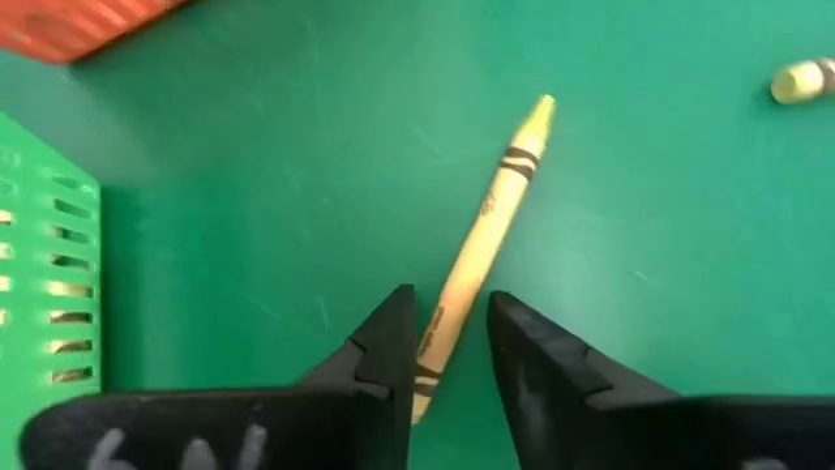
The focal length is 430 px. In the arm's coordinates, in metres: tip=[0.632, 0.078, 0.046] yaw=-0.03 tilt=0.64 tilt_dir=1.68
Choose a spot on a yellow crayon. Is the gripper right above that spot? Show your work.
Yellow crayon: pixel (485, 222)
Where the gripper would land: (463, 309)
Gap right in the picture ≈ 0.006 m
Gap up in the picture ≈ 0.022 m
Picture right, in the arm's axes = (cos(yaw), sin(yaw)) = (cos(-0.03), sin(-0.03)) = (1.000, -0.030)
Picture up, in the arm's axes = (-sin(yaw), cos(yaw)) = (0.030, 1.000)
Move = gap right × picture right + gap up × picture up = 0.006 × (1.000, -0.030) + 0.022 × (0.030, 1.000) = (0.007, 0.022) m
Target = tip + move = (0.632, 0.078) + (0.007, 0.022) = (0.639, 0.100) m
Distance to move = √(0.007² + 0.022²) = 0.023 m
Lined up (within 0.02 m)? 0.023 ≥ 0.02, so no
